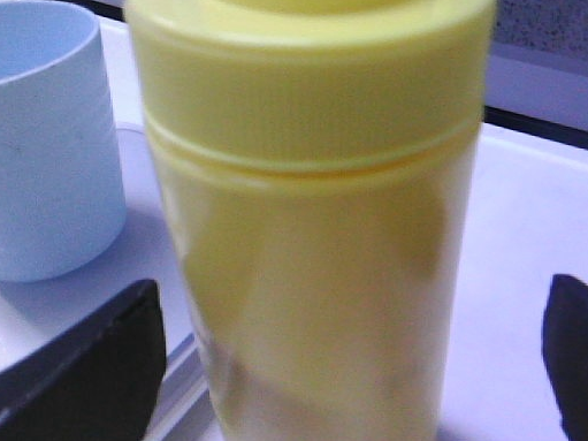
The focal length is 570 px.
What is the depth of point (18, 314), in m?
0.197
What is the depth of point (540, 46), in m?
0.334
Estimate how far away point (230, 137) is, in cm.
8.5
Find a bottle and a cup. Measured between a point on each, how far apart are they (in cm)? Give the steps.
Bottle: at (312, 43), depth ≈ 7.7 cm
Cup: at (55, 192), depth ≈ 18.6 cm
Gap in the image plane ≈ 9.5 cm
Depth gap = 18.6 − 7.7 = 10.9 cm
Straight-line distance = √(gap in the image plane² + depth gap²) = √(9.5² + 10.9²) = 14.5 cm
